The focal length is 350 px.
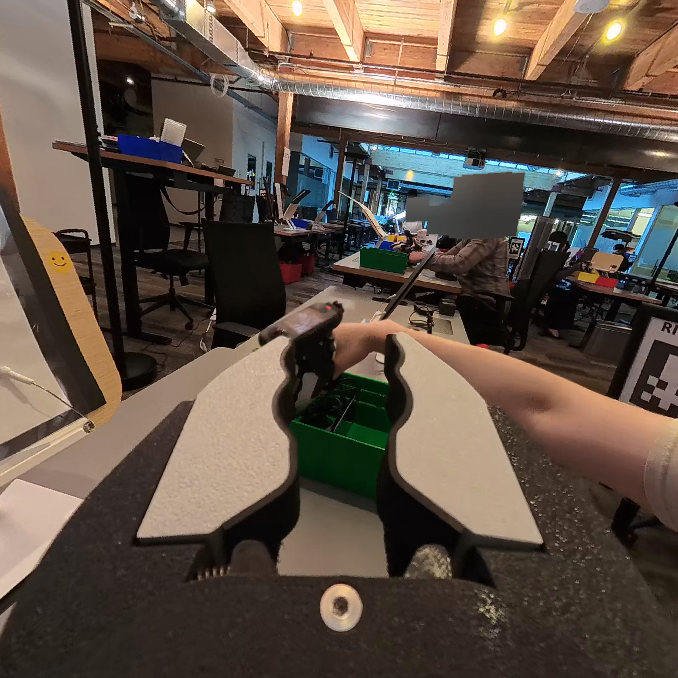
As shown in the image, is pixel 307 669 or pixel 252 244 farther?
pixel 252 244

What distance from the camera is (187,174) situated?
2403mm

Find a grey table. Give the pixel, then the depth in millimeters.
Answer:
[329, 527], 459 millimeters

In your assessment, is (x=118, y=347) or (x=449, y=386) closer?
(x=449, y=386)

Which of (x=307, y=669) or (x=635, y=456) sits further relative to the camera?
(x=635, y=456)

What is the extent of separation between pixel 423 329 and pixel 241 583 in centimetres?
153.0

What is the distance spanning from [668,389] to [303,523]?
31.05 inches

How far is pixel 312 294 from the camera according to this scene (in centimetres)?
470.0

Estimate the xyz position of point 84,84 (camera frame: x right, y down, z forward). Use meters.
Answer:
(-1.071, -1.068, 1.582)

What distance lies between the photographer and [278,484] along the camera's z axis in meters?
0.069

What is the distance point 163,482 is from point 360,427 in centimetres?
64.7

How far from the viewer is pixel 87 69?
1.571 metres

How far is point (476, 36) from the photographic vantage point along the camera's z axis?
4903 millimetres

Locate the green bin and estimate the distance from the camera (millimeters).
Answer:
[343, 455], 499 millimeters

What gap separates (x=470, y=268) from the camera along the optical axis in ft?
7.106

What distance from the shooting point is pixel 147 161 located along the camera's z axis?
2.091m

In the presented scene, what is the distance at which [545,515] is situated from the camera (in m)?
0.063

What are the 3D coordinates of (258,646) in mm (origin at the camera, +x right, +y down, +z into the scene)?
(-10, 40, 43)

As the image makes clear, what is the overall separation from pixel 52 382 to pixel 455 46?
670.1cm
